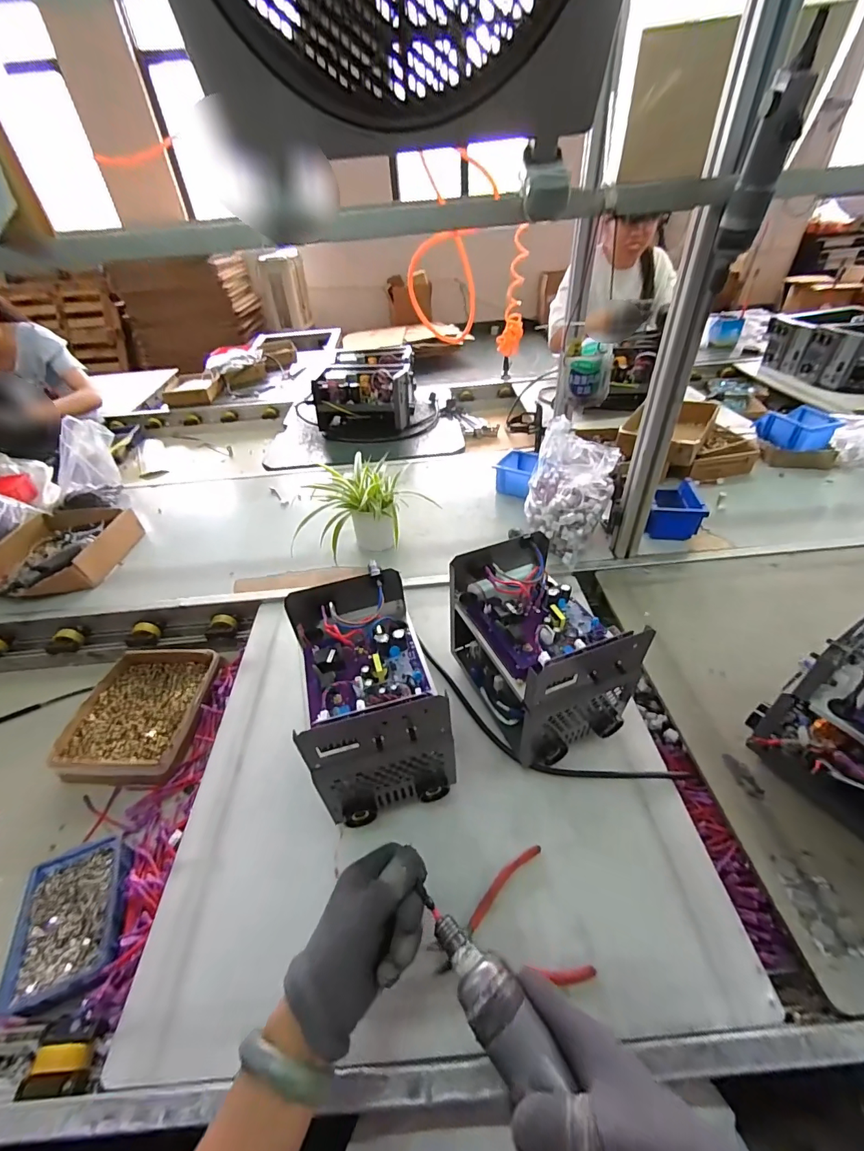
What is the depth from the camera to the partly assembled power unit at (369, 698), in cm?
55.0
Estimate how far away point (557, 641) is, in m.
0.509
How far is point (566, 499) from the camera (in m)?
0.773
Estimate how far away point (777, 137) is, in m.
0.444
